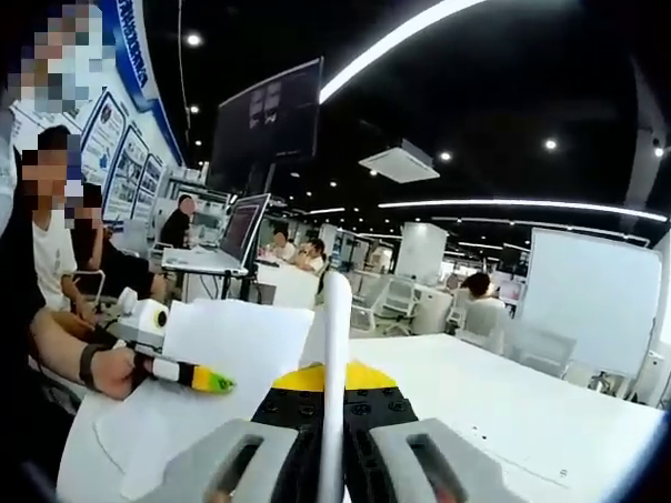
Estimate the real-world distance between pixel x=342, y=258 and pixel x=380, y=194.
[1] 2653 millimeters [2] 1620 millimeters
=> 2
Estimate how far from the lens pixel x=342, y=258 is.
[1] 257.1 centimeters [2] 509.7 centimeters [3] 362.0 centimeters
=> 2
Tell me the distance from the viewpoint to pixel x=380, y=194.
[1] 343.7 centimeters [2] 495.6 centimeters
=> 2
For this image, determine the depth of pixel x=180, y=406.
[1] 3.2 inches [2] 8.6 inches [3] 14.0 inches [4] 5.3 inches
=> 2
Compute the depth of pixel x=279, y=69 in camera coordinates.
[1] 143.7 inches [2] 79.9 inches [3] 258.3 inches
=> 2
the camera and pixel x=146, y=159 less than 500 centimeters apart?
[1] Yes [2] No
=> 1
